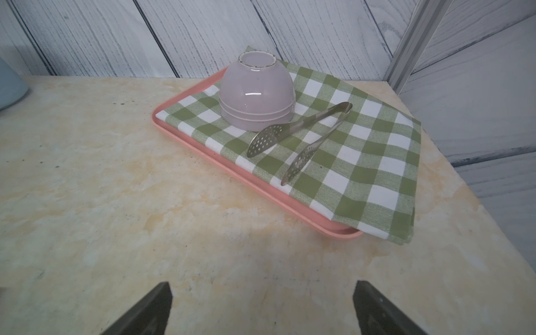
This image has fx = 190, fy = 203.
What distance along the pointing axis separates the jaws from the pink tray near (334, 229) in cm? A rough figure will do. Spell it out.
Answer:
Seven centimetres
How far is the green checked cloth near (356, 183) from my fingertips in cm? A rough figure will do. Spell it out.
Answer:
Fourteen centimetres
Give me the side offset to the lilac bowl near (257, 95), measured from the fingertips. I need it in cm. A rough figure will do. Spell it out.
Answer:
Left: one centimetre
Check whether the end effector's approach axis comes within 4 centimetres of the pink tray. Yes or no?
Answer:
No
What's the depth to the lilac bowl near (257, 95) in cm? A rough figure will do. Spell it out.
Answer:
Twenty-one centimetres
